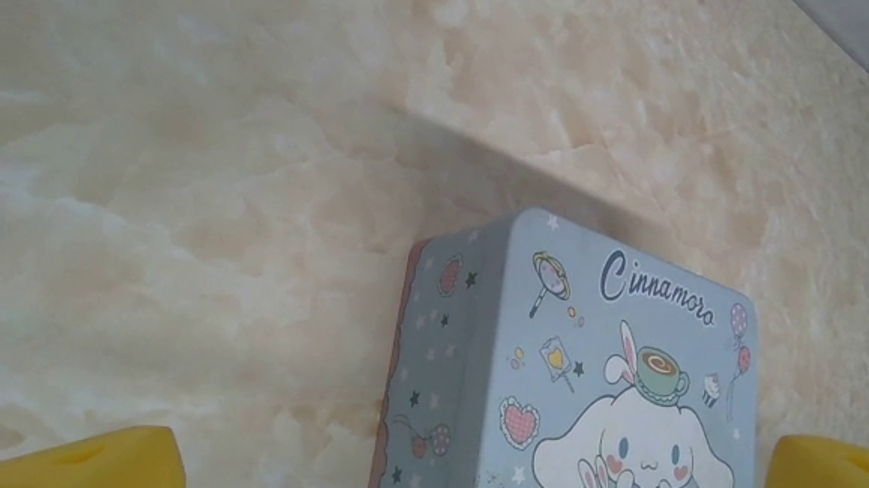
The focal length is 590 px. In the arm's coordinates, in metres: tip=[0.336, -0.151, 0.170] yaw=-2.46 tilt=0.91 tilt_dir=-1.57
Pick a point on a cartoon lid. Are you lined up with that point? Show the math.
Cartoon lid: pixel (601, 391)
Going straight down, the gripper lands at: (201, 408)
Offset right in the picture ≈ 0.126 m
Offset up in the picture ≈ 0.006 m
Picture right, in the arm's axes = (cos(yaw), sin(yaw)) = (cos(-2.46), sin(-2.46)) = (-0.777, -0.630)
Picture up, in the arm's axes = (-sin(yaw), cos(yaw)) = (0.630, -0.777)
Move = offset right × picture right + offset up × picture up = 0.126 × (-0.777, -0.630) + 0.006 × (0.630, -0.777) = (-0.094, -0.084) m
Goal = tip + move = (0.336, -0.151) + (-0.094, -0.084) = (0.242, -0.235) m
Length of the move = √((-0.094)² + (-0.084)²) = 0.126 m
Lined up (within 0.02 m)? 0.126 ≥ 0.02, so no
